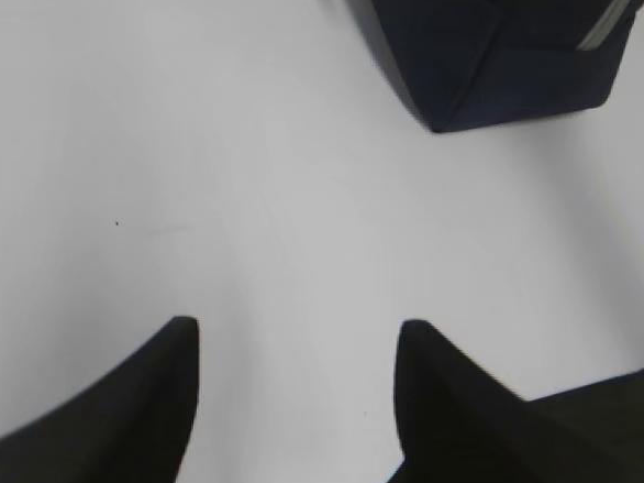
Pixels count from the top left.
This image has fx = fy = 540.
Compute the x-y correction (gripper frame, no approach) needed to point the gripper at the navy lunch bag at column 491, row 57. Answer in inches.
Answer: Move the gripper 4.4 in right and 2.0 in up.
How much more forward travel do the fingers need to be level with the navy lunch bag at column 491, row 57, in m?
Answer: 0.230 m or so.
